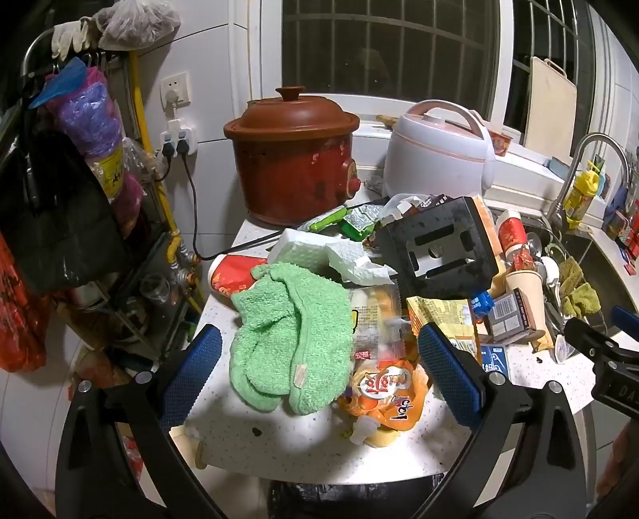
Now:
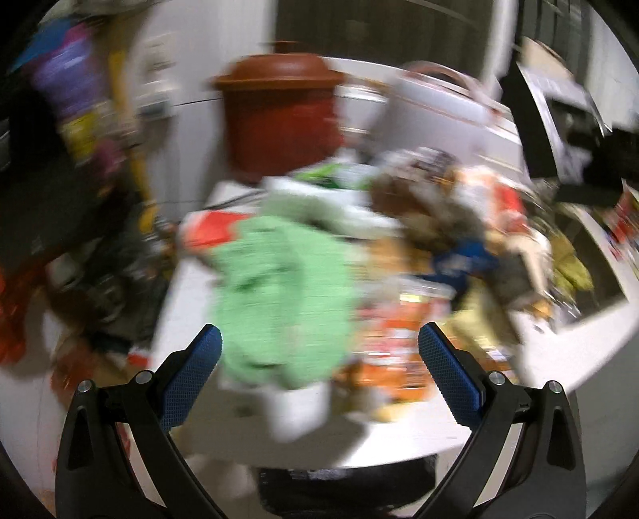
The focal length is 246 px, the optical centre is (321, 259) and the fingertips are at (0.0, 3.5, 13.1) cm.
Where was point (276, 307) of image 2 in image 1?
[285, 347]
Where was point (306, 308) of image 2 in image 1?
[309, 349]
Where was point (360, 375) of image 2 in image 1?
[358, 406]
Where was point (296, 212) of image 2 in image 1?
[305, 261]
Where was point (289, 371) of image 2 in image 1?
[294, 400]
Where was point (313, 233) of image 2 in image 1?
[319, 281]
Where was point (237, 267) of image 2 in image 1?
[252, 312]
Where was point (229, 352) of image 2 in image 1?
[242, 383]
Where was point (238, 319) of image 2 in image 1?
[251, 356]
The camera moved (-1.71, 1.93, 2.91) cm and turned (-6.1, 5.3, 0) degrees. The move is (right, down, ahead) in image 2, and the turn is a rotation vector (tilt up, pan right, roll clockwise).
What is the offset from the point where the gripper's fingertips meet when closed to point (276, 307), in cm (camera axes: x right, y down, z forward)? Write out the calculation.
In image 1: (285, 347)
Lens distortion: too large to triangulate
Depth: about 17.5 cm
Right of the camera = (x - centre x) * depth / focal length = (276 - 321) * 17.5 / 246 = -3.2 cm
Down from the camera = (y - centre y) * depth / focal length = (307 - 259) * 17.5 / 246 = 3.4 cm
Offset = (right, down, depth) - fingertips = (-3.2, 3.4, 17.5) - (0.0, 3.5, 13.1) = (-3.2, -0.1, 4.4) cm
Would the fingertips close on that exact spot? no
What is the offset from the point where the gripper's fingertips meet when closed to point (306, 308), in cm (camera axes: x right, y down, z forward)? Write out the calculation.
In image 1: (309, 349)
Lens distortion: small
Without the rotation = (309, 349) rotated by (6.1, -5.3, 0) degrees = (287, 321)
Shift in x = 287 - 306 = -19 px
Pixels from centre = 287 - 321 = -34 px
Depth = (focal length * move right - pixels from centre * move ahead) / shift = (246 * (-1.71) - (-34) * 2.91) / (-19) = (-420.66 - (-98.94)) / (-19) = -321.72 / (-19) = 16.9 cm
Right of the camera = (x - centre x) * depth / focal length = (306 - 321) * 16.9 / 246 = -1.0 cm
Down from the camera = (y - centre y) * depth / focal length = (308 - 259) * 16.9 / 246 = 3.4 cm
Offset = (right, down, depth) - fingertips = (-1.0, 3.4, 16.9) - (0.0, 3.5, 13.1) = (-1.0, -0.1, 3.8) cm
Would the fingertips close on that exact spot? no
